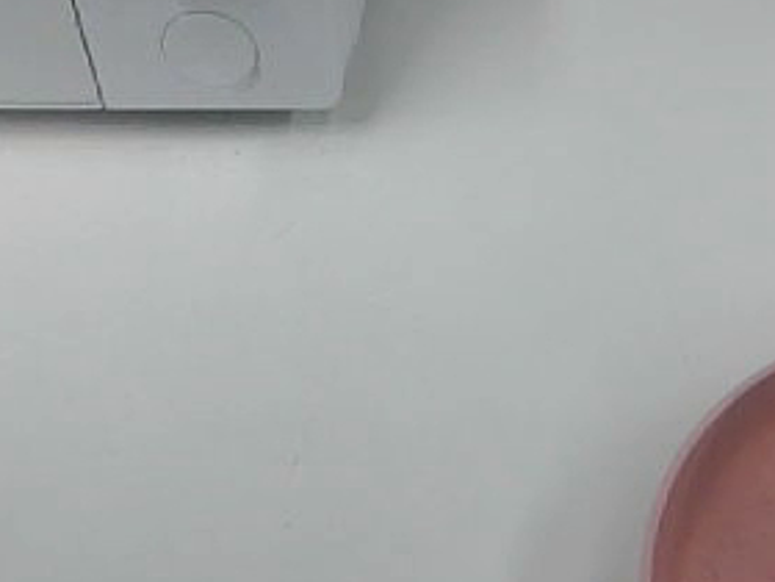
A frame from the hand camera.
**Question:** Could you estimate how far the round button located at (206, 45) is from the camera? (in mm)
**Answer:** 509mm.

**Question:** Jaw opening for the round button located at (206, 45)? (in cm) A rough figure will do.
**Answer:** 3cm.

